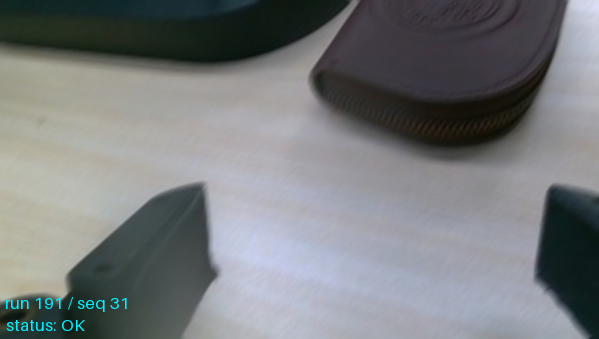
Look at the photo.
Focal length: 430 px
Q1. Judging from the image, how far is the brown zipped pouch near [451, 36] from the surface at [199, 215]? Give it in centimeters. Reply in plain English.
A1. It comes to 12.1 centimetres.

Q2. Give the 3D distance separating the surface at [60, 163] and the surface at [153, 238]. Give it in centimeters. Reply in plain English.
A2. Close to 17.2 centimetres.

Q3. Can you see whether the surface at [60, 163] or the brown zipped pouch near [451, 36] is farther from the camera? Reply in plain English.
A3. The more distant is the surface at [60, 163].

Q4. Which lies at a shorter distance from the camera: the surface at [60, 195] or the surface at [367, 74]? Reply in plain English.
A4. The surface at [367, 74] is in front.

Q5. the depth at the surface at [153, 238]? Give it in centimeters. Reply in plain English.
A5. The surface at [153, 238] sits about 7.6 centimetres away.

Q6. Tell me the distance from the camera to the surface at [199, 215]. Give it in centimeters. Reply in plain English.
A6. It's roughly 9.5 centimetres from the lens.

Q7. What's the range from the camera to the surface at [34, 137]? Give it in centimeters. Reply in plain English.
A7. Its depth is about 23.8 centimetres.

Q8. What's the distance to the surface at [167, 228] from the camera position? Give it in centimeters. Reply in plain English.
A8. It's 8.1 centimetres away.

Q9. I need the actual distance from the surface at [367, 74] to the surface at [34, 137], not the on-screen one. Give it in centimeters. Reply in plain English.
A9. They're about 18.2 centimetres apart.

